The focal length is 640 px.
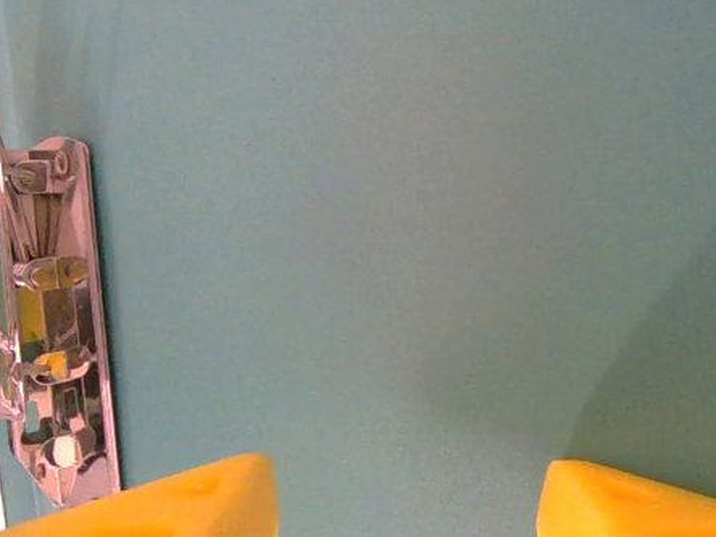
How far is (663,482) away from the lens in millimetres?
79

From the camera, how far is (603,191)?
0.260ft

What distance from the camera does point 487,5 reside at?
85 millimetres

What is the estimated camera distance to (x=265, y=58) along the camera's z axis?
113 millimetres

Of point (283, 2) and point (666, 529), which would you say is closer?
point (666, 529)

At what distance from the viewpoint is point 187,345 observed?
5.46 inches

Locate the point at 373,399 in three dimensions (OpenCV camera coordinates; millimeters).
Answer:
(3, 22, 109)

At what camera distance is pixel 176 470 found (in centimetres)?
14.8

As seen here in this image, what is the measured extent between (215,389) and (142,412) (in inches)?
1.13

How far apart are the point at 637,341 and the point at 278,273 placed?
64 mm

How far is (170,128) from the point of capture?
132 millimetres

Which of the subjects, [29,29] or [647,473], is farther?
[29,29]

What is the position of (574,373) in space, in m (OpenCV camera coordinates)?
(0.030, 0.014, 0.085)

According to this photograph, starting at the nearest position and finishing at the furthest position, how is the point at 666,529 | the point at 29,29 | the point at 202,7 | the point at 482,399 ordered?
the point at 666,529 → the point at 482,399 → the point at 202,7 → the point at 29,29

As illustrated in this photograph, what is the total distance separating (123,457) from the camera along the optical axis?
16.3cm

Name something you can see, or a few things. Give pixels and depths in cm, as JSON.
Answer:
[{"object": "metal fastener", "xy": [33, 320], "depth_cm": 15.6}]

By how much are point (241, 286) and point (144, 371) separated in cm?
4.1
